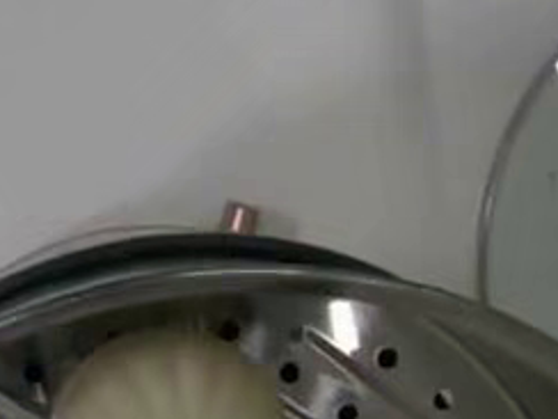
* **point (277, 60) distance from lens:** 15.2 in
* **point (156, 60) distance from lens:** 14.5 in
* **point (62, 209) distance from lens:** 14.1 in
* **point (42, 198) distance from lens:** 14.0 in
